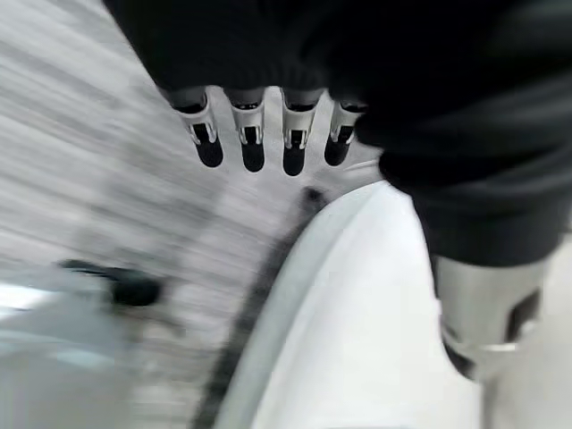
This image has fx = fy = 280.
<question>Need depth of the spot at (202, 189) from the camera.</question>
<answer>around 632 millimeters</answer>
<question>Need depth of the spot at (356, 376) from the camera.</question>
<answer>around 368 millimeters</answer>
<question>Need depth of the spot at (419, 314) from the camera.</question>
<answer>around 395 millimeters</answer>
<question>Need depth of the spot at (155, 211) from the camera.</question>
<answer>around 597 millimeters</answer>
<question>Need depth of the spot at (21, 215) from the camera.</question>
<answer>around 508 millimeters</answer>
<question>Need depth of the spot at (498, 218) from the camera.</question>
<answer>around 64 millimeters</answer>
